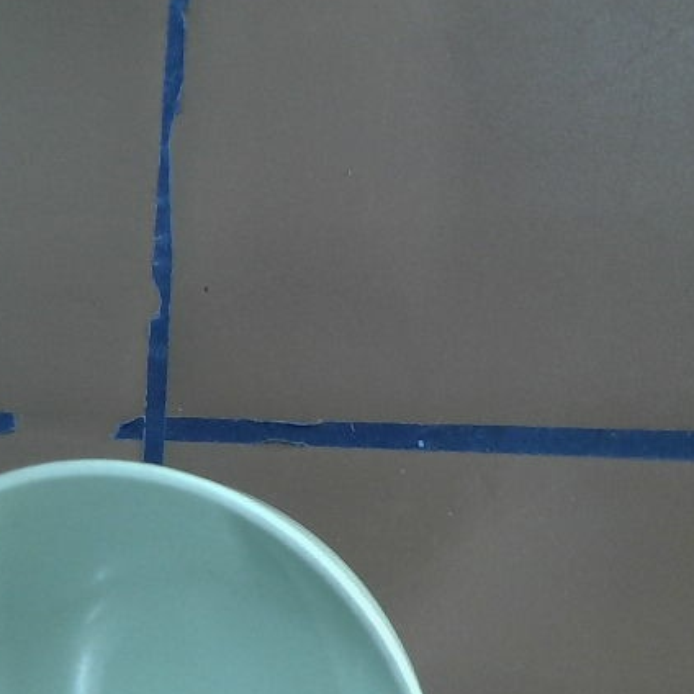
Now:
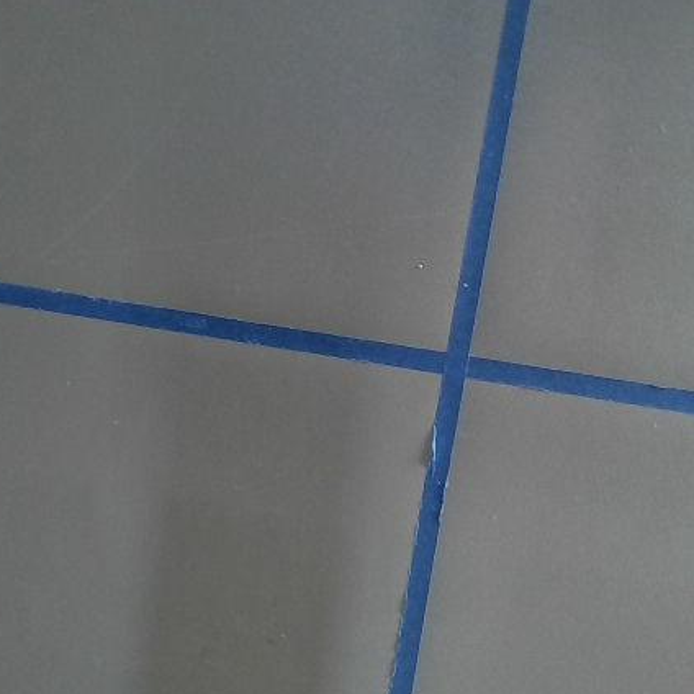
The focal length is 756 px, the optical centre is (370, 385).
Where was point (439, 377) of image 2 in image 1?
out of view
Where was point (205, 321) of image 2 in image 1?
out of view
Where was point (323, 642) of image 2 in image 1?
out of view
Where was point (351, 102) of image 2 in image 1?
out of view
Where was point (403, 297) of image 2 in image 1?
out of view
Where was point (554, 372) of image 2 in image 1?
out of view
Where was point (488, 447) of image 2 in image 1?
out of view
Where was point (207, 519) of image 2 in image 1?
out of view
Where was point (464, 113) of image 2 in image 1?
out of view
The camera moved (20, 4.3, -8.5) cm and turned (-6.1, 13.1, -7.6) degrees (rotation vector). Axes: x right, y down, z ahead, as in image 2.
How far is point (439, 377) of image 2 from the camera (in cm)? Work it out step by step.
Same point in image 1: out of view, so can't triangulate
Depth ≈ 34.1 cm
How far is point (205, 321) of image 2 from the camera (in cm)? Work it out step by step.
Same point in image 1: out of view, so can't triangulate
Depth ≈ 34.8 cm
